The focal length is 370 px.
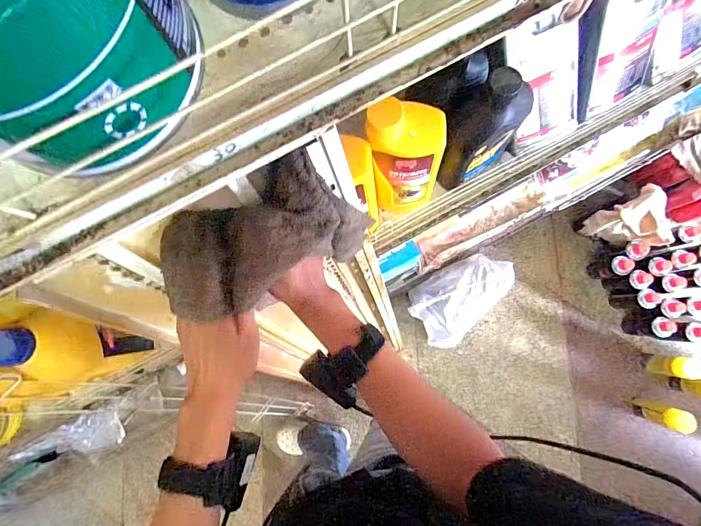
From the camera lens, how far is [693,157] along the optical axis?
1.24m

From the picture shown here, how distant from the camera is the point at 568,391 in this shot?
1.42 meters

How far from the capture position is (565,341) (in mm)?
1428

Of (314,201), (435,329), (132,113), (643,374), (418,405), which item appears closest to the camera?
(132,113)

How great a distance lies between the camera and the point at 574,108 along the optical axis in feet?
1.92

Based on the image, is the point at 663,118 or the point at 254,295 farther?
the point at 663,118

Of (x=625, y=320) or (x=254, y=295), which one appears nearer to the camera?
(x=254, y=295)

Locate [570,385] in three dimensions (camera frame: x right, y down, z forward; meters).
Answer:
(0.827, 0.460, 1.410)

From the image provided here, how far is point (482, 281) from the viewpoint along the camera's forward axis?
1.19 meters

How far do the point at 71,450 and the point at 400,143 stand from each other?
1379 mm

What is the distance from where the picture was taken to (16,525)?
1439 millimetres

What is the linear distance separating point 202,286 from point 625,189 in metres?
1.62

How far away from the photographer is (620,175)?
1318mm

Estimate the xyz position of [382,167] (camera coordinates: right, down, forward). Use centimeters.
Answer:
(4.2, -12.4, 48.7)

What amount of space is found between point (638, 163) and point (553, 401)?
912 millimetres

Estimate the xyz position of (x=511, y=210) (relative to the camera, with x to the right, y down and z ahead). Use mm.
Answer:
(550, -180, 1283)

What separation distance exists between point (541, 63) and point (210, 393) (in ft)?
1.98

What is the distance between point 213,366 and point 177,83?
0.25 metres

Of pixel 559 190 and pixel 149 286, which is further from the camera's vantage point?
pixel 559 190

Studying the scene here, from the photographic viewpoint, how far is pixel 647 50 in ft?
1.81

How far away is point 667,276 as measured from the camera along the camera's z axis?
1264mm

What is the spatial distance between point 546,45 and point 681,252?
118.0 cm

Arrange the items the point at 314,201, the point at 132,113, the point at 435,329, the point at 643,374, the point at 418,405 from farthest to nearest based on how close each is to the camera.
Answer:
1. the point at 643,374
2. the point at 435,329
3. the point at 418,405
4. the point at 314,201
5. the point at 132,113
